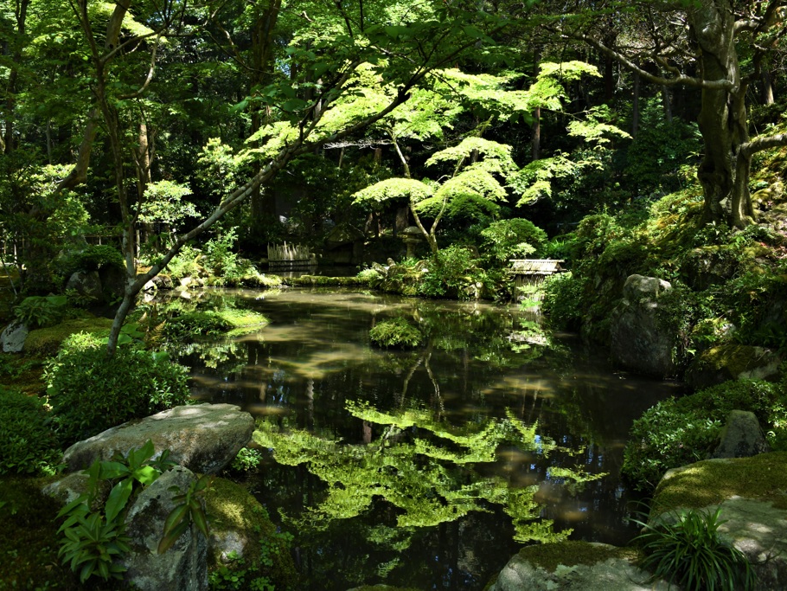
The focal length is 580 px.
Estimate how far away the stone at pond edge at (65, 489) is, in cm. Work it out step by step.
Endpoints: (45, 494), (88, 474)
Actual size ~ 30.4 cm
Size in pixels = sqrt((88 - 45)**2 + (494 - 474)**2) = 47 px
Depth = focal length * actual size / size in pixels = 580 * 30.4 / 47 = 375.1 cm
